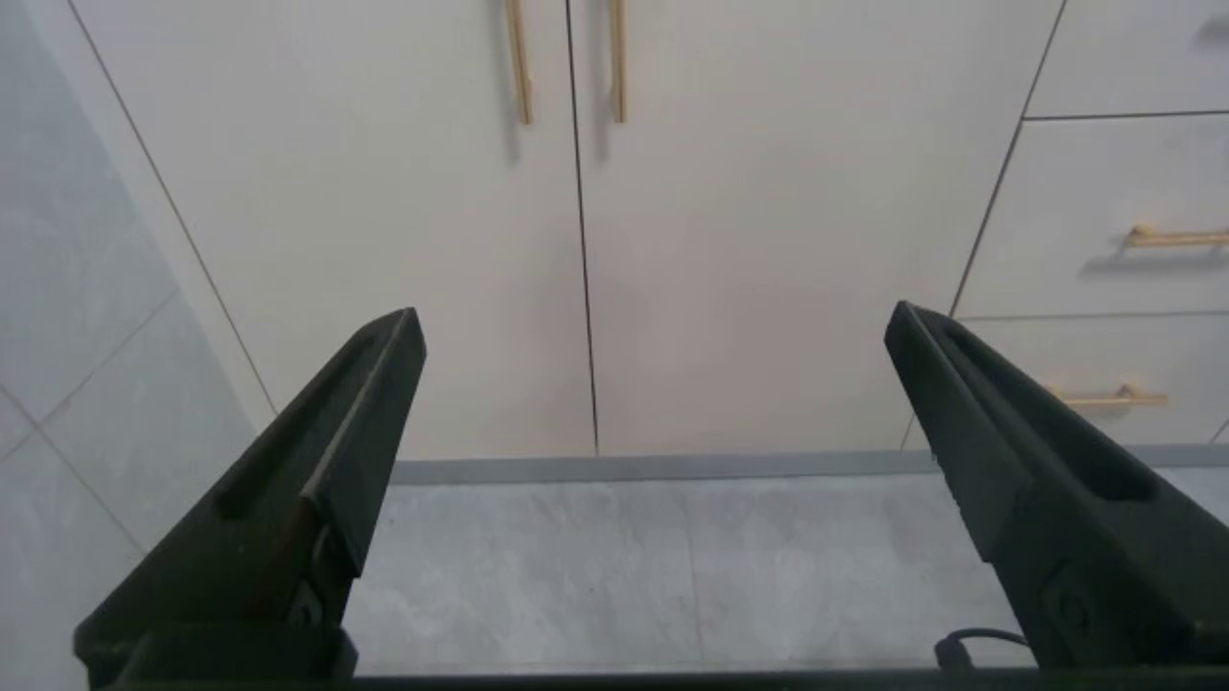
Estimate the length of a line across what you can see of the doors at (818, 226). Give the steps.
Physical span ~ 40.3 cm
Edges: (586, 226), (976, 226)
Span in pixels = 976 - 586 = 390 px
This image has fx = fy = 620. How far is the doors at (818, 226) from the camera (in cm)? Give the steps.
Depth = focal length * physical span / span in pixels = 620 * 40.3 / 390 = 64.1 cm
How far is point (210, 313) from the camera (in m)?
0.677
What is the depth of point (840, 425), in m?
0.828
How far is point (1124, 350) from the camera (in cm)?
76.5
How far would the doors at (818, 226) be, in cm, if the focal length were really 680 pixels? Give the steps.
Depth = focal length * physical span / span in pixels = 680 * 40.3 / 390 = 70.3 cm
